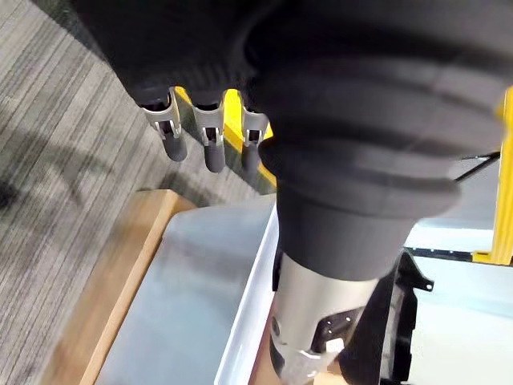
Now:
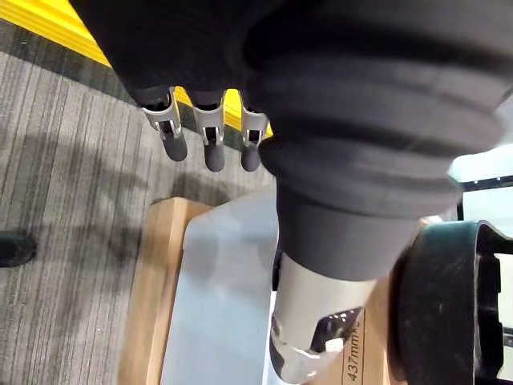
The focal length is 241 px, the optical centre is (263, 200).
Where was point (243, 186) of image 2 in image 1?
[225, 198]
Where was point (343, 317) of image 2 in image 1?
on the gripper
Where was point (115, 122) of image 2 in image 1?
[127, 107]
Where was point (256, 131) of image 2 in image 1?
on the gripper
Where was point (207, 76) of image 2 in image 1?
on the gripper
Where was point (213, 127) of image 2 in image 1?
on the gripper
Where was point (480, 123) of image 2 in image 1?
on the gripper
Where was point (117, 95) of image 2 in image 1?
hidden
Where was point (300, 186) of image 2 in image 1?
on the gripper
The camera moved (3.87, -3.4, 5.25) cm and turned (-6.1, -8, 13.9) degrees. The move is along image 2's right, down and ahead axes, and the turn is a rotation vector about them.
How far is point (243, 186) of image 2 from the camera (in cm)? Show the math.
Same point in image 1: (225, 198)
Lens distortion: small
With the camera's turn undone = (225, 198) rotated by (6.1, 8, -13.9) degrees = (256, 178)
Parallax in x = 256 − 243 = 13 px
Pixels from centre = 256 − 263 = -7 px
Depth = (focal length × move right − pixels from centre × move ahead) ÷ parallax = (241 × 3.87 − (-7) × 5.25) ÷ 13 = (932.67 − (-36.75)) ÷ 13 = 969.42 ÷ 13 = 74.6 cm
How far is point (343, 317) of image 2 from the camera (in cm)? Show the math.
Same point in image 1: it moves with the camera, so can't triangulate
Depth ≈ 8.7 cm
